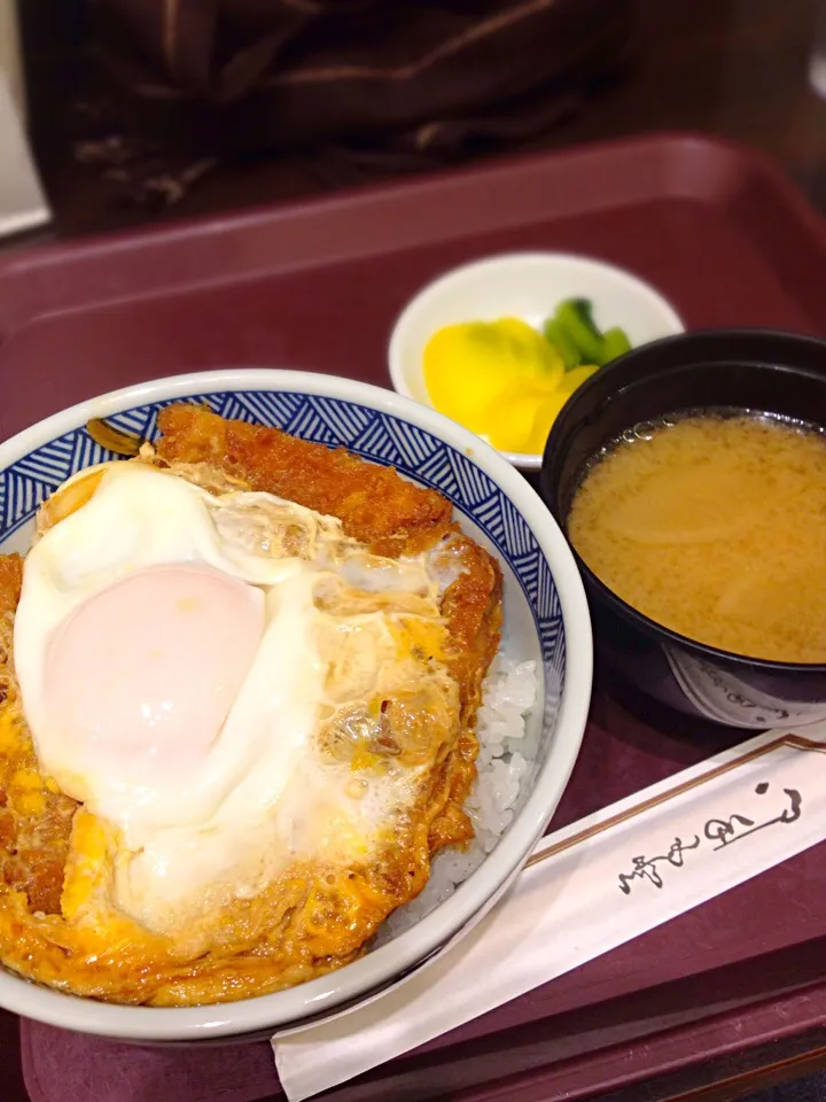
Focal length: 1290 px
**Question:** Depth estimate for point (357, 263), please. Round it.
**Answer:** Roughly 46 centimeters.

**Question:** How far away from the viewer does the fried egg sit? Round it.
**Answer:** Close to 29 centimeters.

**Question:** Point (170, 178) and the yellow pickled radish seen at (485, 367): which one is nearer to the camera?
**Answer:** The yellow pickled radish seen at (485, 367) sits closer.

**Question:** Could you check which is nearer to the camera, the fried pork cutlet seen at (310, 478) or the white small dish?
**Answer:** Pretty sure it's the fried pork cutlet.

